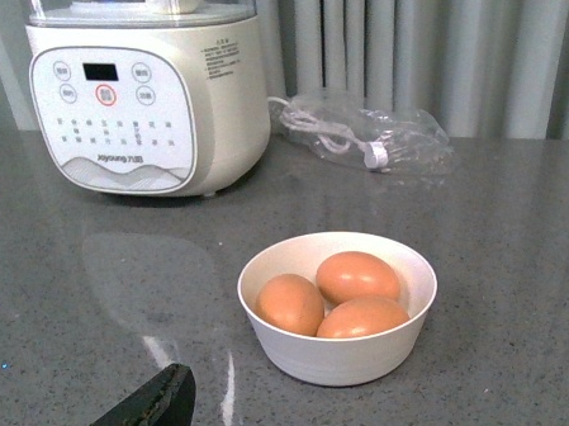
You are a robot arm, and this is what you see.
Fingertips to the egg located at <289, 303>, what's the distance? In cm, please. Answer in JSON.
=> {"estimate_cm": 19.6}
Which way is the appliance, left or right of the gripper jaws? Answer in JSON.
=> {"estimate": "left"}
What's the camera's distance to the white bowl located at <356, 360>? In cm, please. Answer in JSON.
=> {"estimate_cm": 26.9}
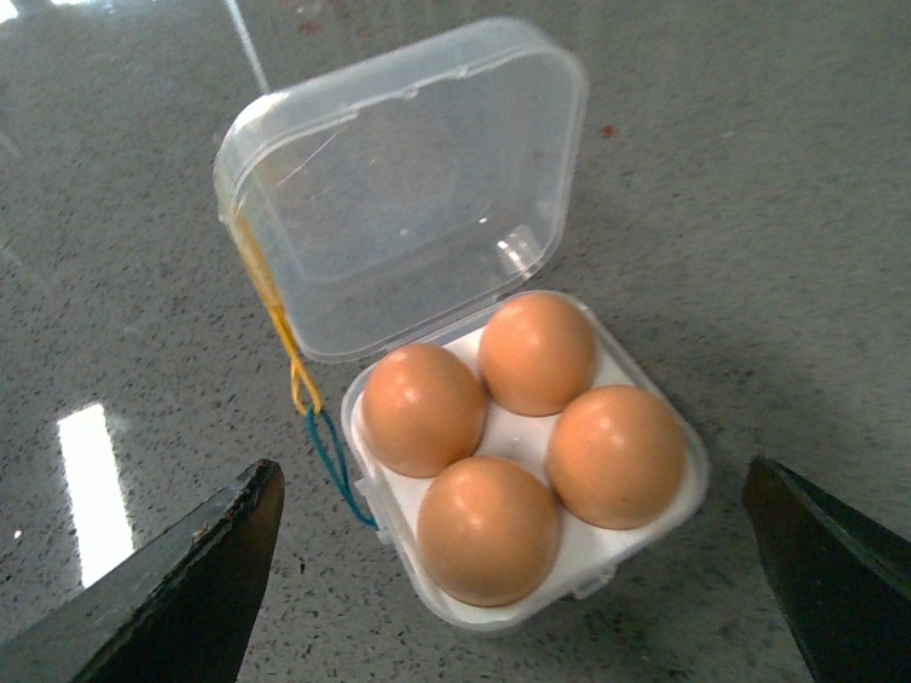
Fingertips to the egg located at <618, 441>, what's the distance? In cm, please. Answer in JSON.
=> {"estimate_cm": 7.1}
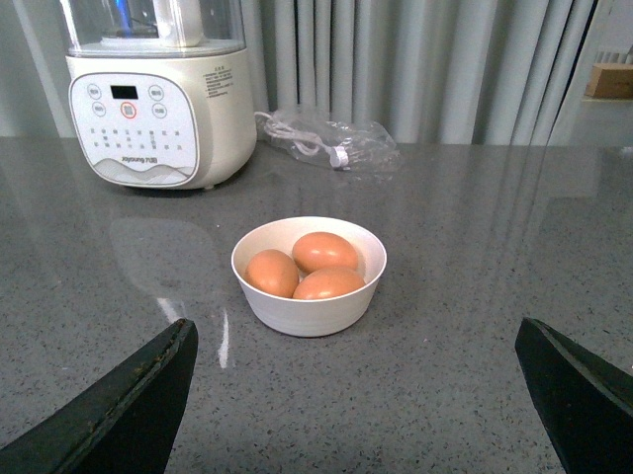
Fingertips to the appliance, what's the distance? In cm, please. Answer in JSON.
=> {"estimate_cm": 41.7}
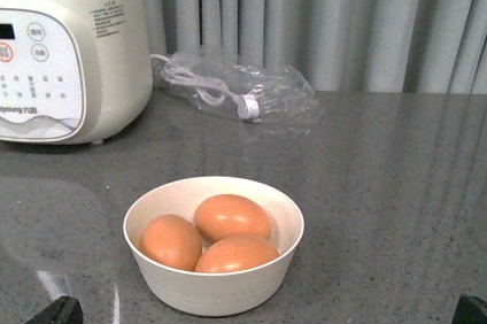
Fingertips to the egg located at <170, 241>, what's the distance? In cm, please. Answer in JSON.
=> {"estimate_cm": 19.5}
